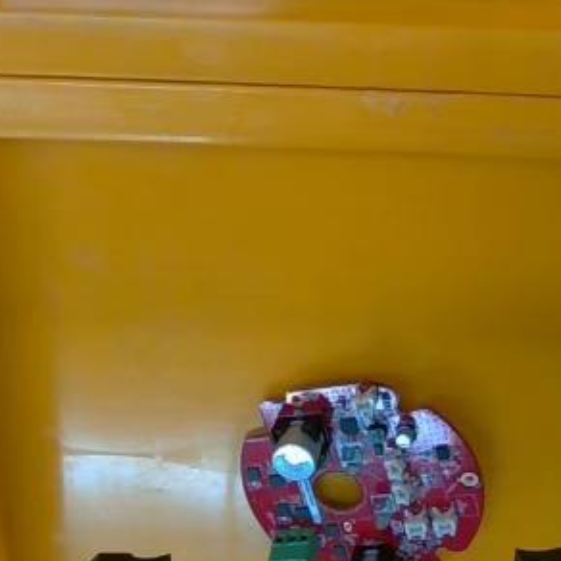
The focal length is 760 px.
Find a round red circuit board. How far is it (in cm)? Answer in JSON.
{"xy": [362, 494], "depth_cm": 28.4}
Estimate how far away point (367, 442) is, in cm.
27.4
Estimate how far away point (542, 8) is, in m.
0.235
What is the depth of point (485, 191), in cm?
25.4
